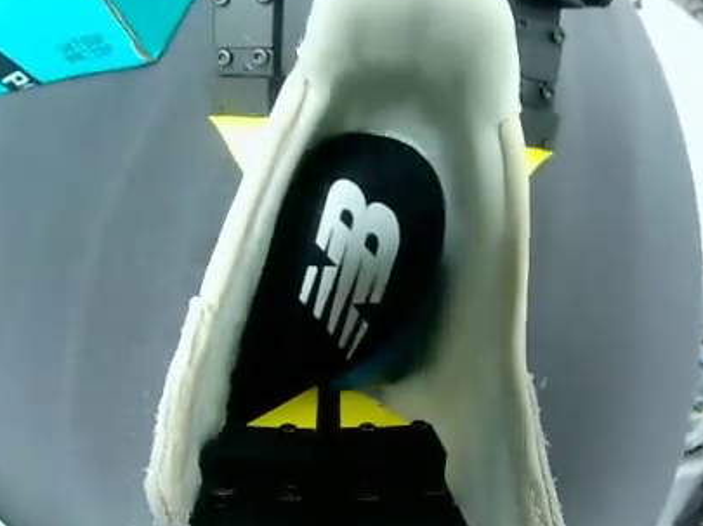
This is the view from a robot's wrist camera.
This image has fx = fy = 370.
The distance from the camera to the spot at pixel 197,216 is 168 mm.
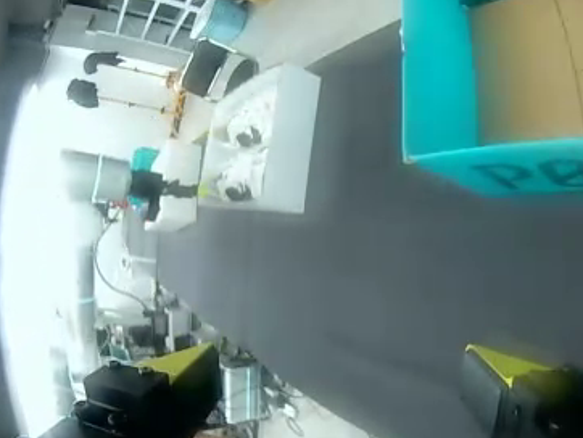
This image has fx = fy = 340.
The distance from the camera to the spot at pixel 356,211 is 547 mm.
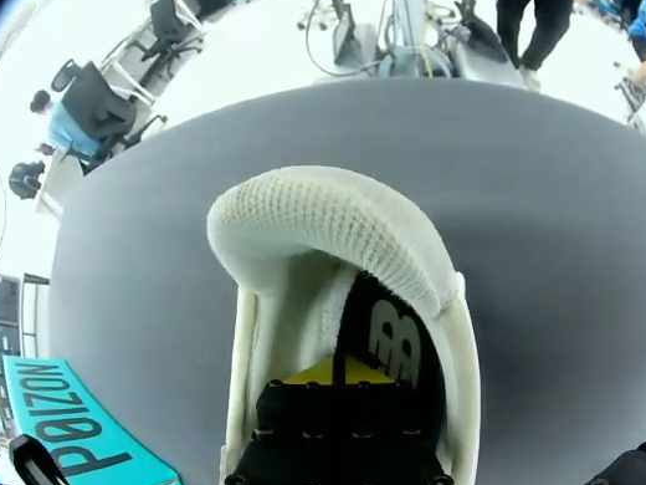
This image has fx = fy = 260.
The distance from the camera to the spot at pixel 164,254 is 211 mm.
